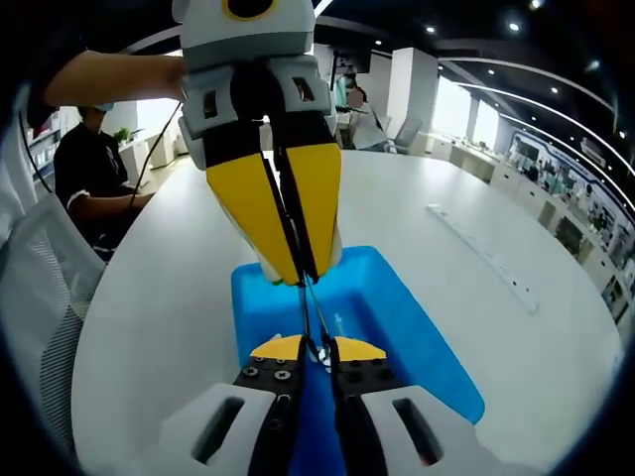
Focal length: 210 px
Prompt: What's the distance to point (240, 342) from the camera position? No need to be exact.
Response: 0.10 metres

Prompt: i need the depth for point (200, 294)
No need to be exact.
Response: 0.19 metres

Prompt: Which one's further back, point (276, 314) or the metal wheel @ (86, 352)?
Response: I can't answer that: there isn't a metal wheel in the photo.

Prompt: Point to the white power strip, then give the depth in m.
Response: (486, 260), 0.26 metres

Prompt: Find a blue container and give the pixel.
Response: (422, 342)

